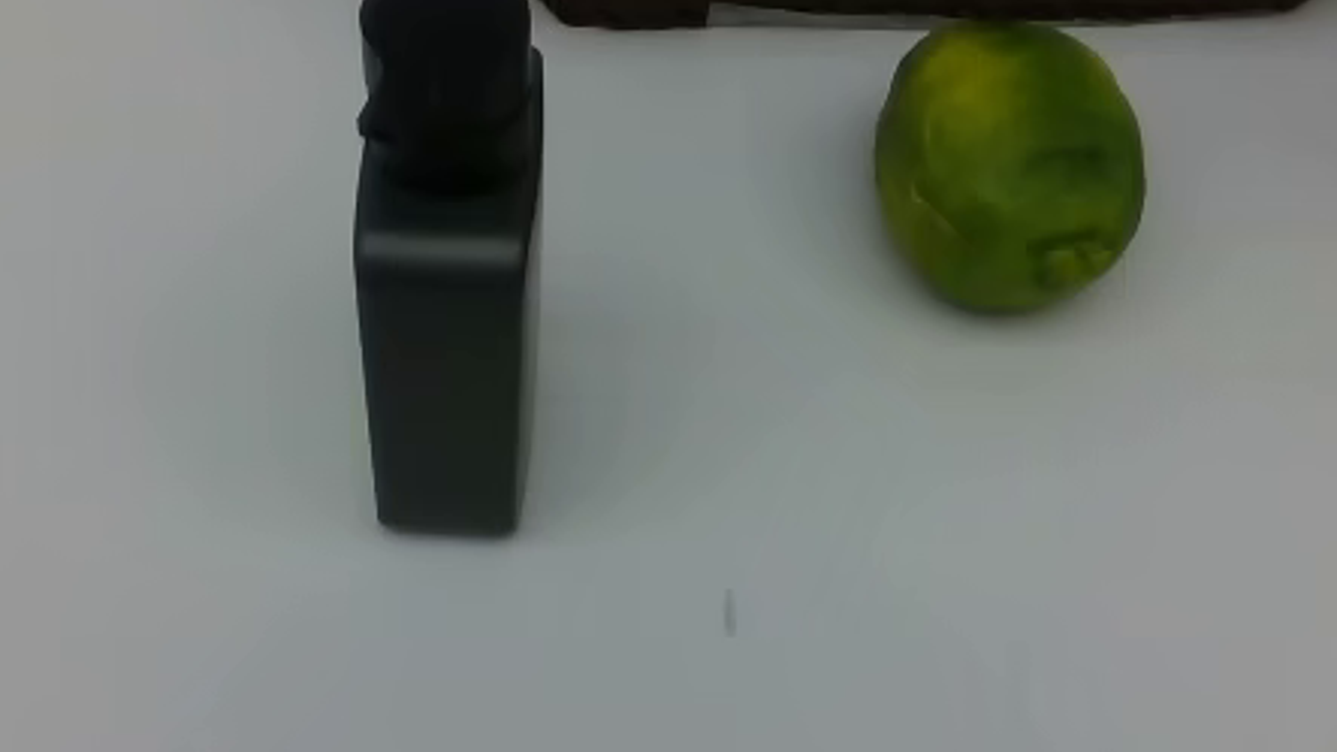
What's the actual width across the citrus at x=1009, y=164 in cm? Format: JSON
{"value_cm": 6.5}
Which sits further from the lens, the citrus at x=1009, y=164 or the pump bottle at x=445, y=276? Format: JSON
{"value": "citrus"}
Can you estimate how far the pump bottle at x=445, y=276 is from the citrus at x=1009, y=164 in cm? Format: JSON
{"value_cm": 16.7}
